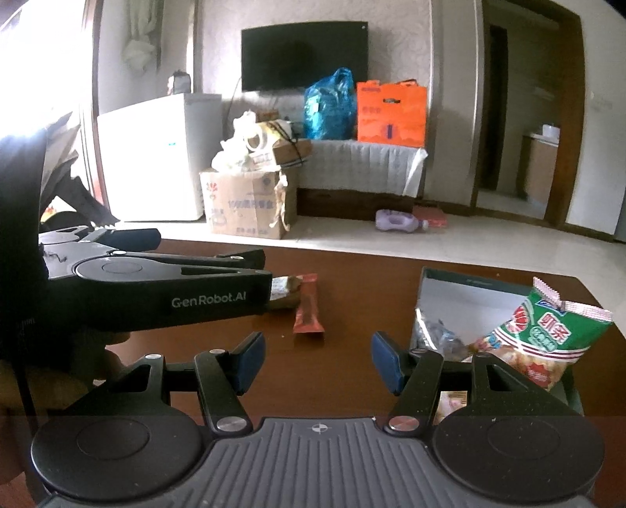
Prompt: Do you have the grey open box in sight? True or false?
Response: true

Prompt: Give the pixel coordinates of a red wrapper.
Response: column 307, row 307

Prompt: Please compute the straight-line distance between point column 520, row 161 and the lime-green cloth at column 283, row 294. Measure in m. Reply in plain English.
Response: I can't answer that: there isn't a lime-green cloth in the photo.

